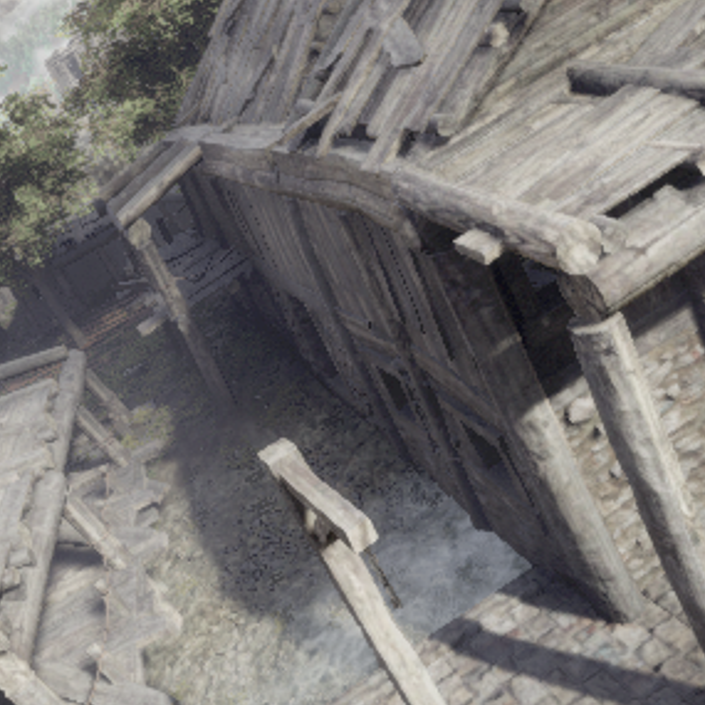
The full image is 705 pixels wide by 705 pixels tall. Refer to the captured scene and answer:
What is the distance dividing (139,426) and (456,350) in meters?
12.0

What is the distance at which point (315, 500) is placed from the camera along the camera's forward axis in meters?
6.08

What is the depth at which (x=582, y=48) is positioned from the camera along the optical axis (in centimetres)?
909

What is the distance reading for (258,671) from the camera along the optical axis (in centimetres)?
1354

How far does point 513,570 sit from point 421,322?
4.82 m

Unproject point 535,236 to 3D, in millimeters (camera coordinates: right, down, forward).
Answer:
(1431, -988, 6919)

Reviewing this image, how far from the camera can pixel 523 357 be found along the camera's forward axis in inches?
363

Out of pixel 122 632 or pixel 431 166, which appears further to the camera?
pixel 122 632

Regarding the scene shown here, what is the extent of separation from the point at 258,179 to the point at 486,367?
6.19 m

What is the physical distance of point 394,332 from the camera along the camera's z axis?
11440mm

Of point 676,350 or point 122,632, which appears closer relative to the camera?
point 676,350

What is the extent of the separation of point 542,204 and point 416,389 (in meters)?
4.89

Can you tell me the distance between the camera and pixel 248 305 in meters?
21.7

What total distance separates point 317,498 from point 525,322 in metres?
4.13

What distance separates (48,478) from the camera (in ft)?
43.2

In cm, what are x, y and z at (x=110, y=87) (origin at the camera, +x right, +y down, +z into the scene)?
(-817, -903, 2519)

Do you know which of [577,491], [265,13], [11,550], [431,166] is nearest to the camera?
[431,166]

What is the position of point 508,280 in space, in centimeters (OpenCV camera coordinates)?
(161, -83, 916)

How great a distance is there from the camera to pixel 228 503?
1705cm

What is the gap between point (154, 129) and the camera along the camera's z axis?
2509 cm

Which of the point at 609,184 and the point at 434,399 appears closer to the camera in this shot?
the point at 609,184

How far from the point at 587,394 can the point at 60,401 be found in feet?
36.5

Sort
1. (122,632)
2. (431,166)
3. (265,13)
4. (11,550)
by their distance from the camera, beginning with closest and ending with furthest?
1. (431,166)
2. (11,550)
3. (122,632)
4. (265,13)
